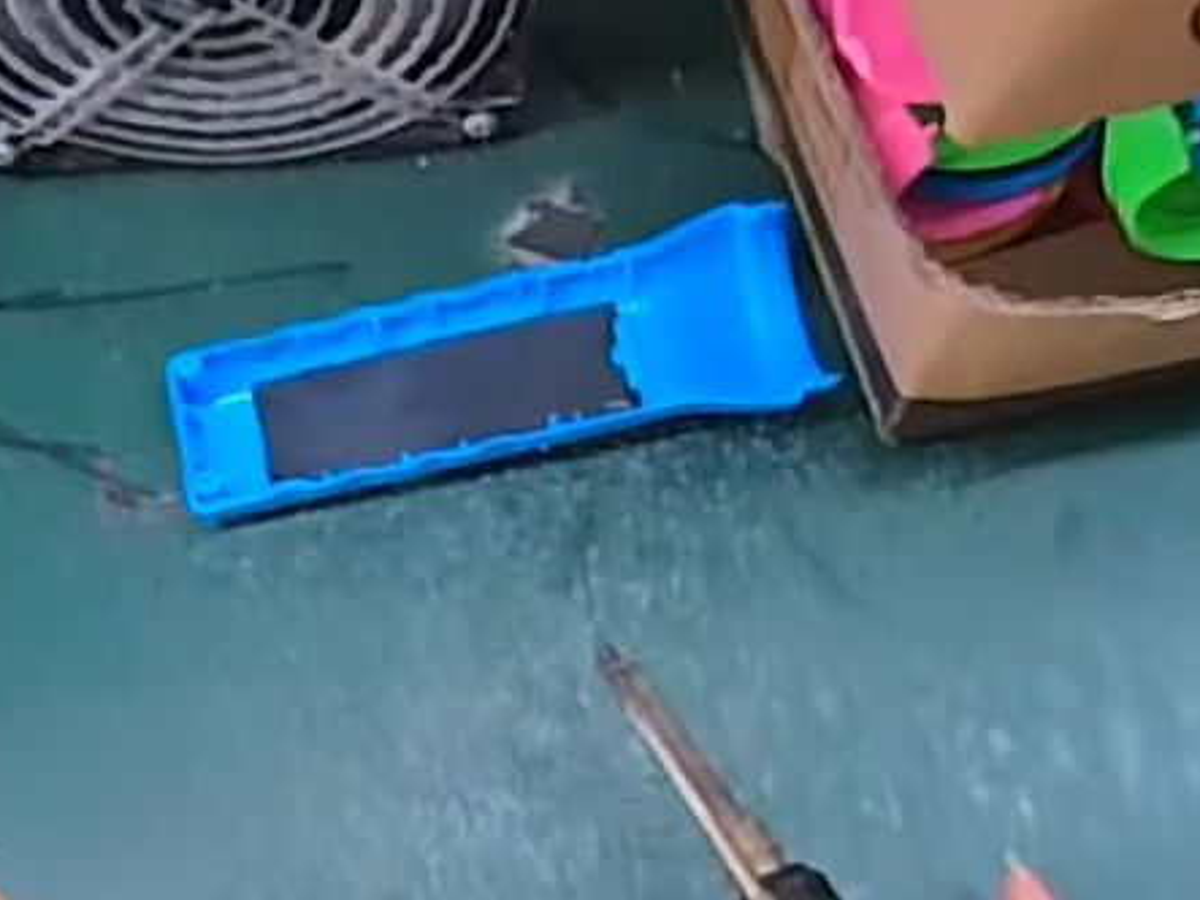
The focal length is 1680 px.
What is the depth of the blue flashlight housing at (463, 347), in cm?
40.9
